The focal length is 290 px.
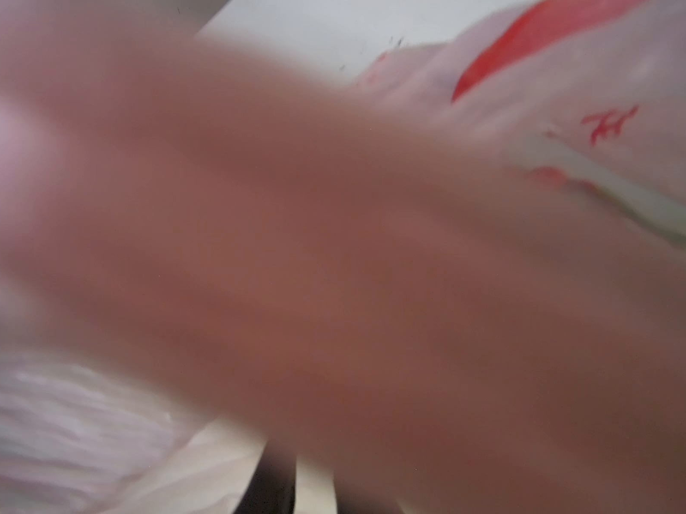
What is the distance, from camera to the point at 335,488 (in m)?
0.169

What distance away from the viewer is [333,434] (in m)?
0.182

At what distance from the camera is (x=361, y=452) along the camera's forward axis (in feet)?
0.573

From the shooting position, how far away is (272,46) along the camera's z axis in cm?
31.7

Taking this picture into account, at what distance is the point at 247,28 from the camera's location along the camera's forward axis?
0.331 m

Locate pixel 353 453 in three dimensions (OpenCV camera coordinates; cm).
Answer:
(0.2, 4.5, 7.2)

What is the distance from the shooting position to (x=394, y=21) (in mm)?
302

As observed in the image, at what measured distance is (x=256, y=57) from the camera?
31.8cm

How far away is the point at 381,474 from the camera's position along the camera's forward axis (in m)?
0.171

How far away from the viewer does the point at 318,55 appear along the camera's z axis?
30.2cm
